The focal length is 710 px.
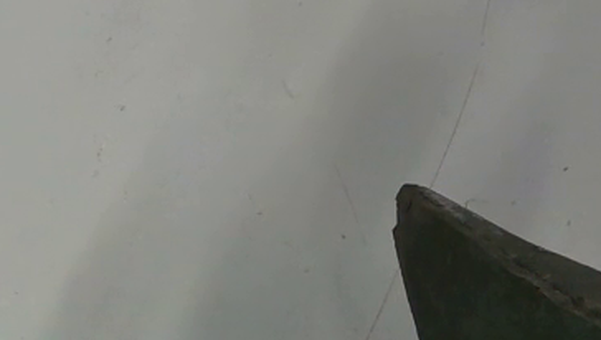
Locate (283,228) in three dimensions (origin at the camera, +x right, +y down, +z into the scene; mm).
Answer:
(-7, 21, 268)

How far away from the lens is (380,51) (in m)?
0.29

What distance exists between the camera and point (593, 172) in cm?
26.3

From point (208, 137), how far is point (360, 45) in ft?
0.24

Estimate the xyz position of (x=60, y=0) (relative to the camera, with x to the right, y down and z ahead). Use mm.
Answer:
(-117, -82, 329)

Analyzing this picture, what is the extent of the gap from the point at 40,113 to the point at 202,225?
96 millimetres

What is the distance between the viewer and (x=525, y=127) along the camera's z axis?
27.3 cm

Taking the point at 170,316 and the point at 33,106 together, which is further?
the point at 33,106

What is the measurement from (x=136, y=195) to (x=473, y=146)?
0.13 m

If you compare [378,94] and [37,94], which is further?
[37,94]

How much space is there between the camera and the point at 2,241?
27.9 cm

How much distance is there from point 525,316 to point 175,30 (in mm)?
242

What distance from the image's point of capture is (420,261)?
0.14 metres

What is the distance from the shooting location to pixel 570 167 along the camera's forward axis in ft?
0.87

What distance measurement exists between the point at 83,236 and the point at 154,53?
0.287ft

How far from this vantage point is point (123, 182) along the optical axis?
0.28m

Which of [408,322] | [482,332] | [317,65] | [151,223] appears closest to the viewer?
[482,332]

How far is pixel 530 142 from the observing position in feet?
0.89

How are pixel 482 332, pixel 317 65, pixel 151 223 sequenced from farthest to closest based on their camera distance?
pixel 317 65 → pixel 151 223 → pixel 482 332

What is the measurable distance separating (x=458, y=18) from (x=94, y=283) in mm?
178

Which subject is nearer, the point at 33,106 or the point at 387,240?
the point at 387,240

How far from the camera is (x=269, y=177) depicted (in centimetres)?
27.7

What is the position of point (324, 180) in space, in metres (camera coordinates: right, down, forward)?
(0.008, 0.004, 0.273)
